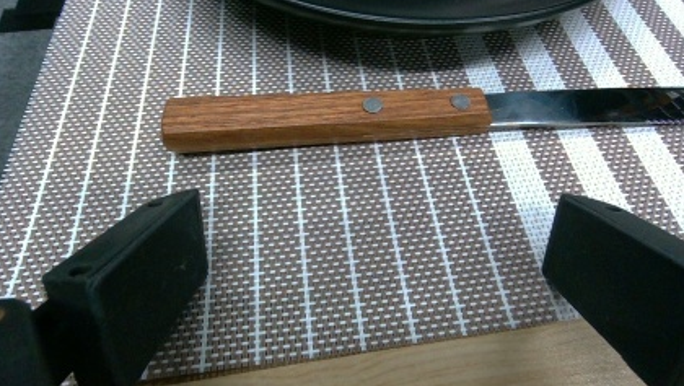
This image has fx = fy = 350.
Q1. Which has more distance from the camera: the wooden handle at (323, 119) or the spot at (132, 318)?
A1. The wooden handle at (323, 119).

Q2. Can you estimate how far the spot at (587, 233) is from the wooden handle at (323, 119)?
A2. Around 7.1 cm.

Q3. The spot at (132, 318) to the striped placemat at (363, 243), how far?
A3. Around 5.7 cm.

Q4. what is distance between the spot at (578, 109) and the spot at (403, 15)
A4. Around 6.6 cm.

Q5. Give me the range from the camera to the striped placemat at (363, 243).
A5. Around 9.9 cm.

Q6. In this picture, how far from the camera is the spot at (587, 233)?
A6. Around 7.3 cm.

